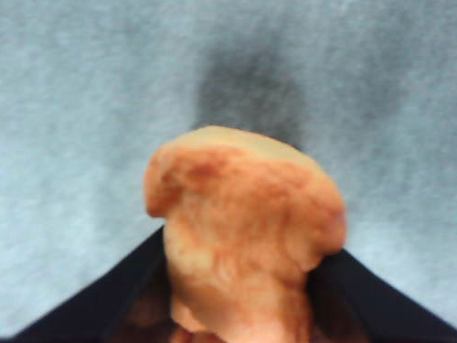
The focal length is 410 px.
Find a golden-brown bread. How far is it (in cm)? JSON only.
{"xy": [243, 220], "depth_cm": 8.5}
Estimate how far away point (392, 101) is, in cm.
11.9
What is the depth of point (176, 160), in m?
0.09
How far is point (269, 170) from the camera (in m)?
0.09
